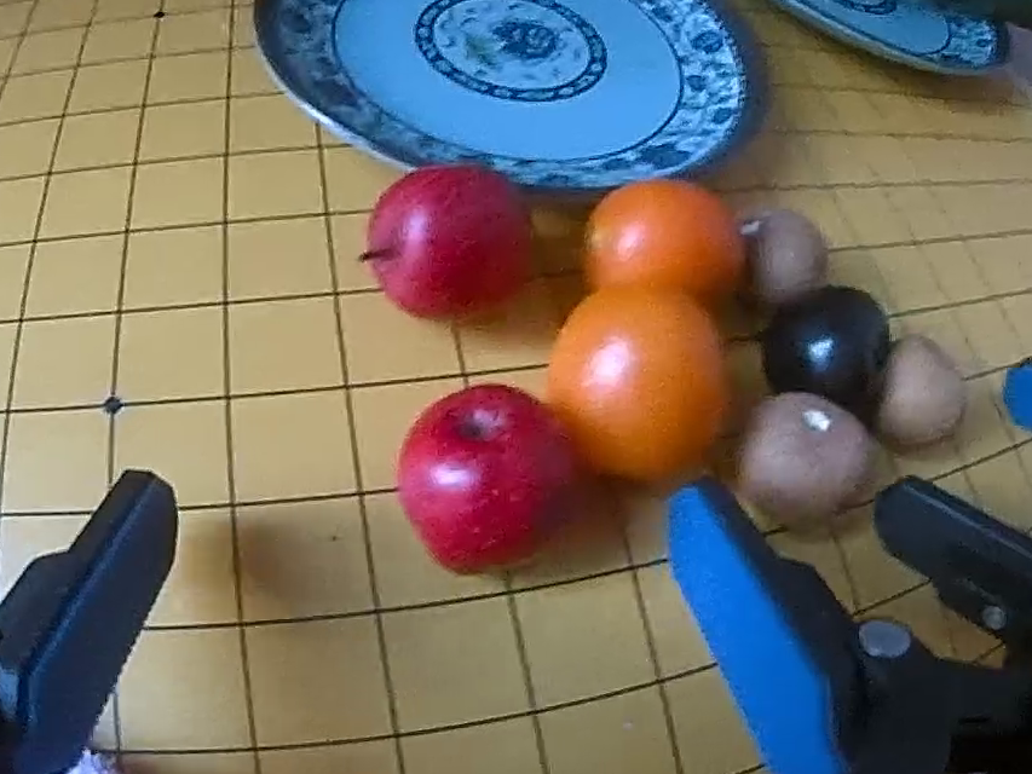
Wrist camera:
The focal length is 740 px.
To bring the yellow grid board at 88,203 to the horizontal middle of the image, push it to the right.
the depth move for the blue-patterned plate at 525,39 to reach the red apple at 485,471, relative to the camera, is closer
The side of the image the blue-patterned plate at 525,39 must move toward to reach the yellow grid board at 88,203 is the left.
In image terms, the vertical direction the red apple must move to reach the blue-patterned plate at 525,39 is up.
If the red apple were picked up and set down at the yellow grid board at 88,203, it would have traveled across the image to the left.
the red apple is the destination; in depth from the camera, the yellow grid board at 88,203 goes closer
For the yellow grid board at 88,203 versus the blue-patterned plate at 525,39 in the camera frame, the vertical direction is down.
